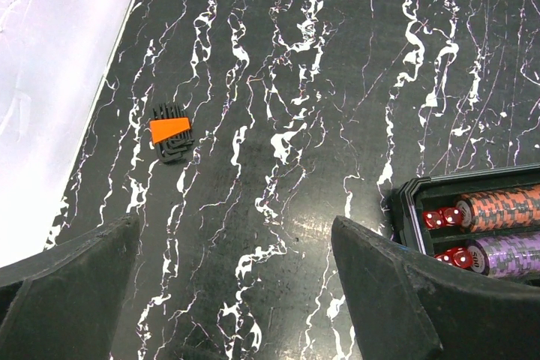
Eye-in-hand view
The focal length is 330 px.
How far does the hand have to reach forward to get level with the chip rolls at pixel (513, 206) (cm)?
9.7cm
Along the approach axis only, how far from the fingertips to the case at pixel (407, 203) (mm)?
105mm
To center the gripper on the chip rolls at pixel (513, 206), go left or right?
right
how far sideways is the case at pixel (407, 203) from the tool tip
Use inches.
6.6in right
